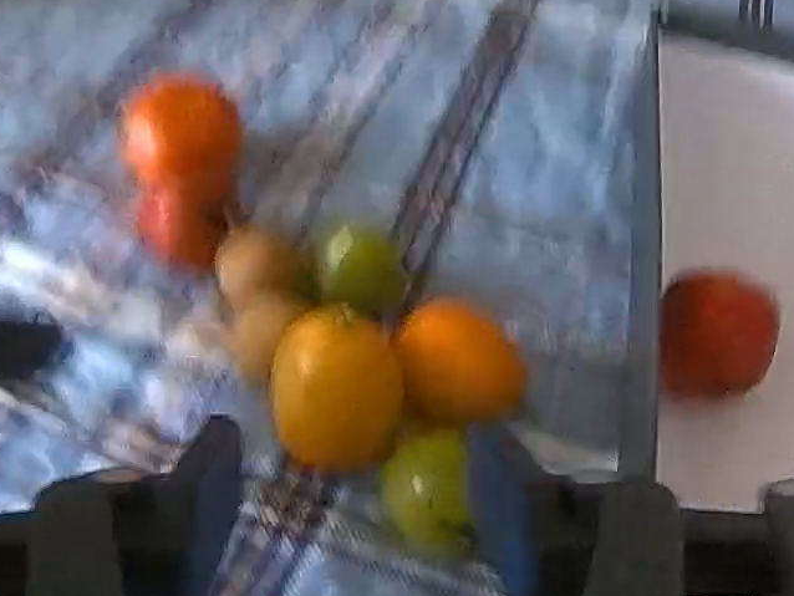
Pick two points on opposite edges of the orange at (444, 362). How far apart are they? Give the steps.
True span ≈ 2.9 cm
Opposite edges: (402, 372), (517, 347)
Span in the image = √((517 − 402)² + (372 − 347)²) = 118 px
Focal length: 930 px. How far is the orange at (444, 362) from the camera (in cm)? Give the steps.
Distance from the camera = focal length × true span / span in the image = 930 × 2.9 / 118 = 22.9 cm
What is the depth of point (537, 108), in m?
0.33
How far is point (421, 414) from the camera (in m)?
0.22
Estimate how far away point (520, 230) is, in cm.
28.4
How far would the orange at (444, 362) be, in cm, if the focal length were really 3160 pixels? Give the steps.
Distance from the camera = focal length × true span / span in the image = 3160 × 2.9 / 118 = 77.7 cm
